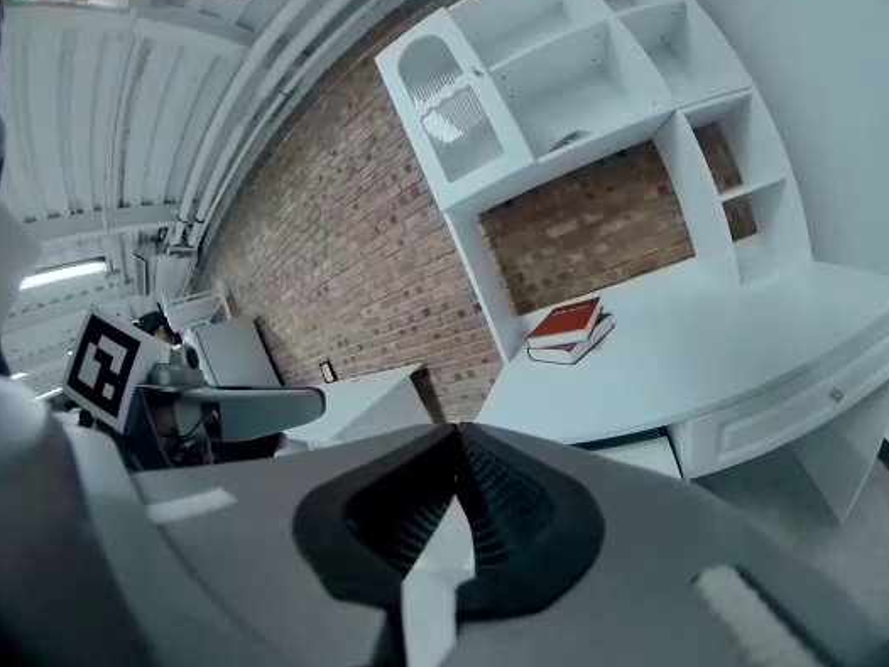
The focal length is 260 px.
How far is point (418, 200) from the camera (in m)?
1.095
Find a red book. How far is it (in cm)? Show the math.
Position in the image: (568, 325)
Endpoints: (530, 334), (597, 317)
Size in pixels = √((597 − 530)² + (334 − 317)²) = 69 px
True size ≈ 18.5 cm
Distance from the camera = focal length × true size ÷ size in pixels = 260 × 18.5 ÷ 69 = 69.7 cm
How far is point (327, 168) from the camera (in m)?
1.257
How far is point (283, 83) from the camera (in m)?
1.065
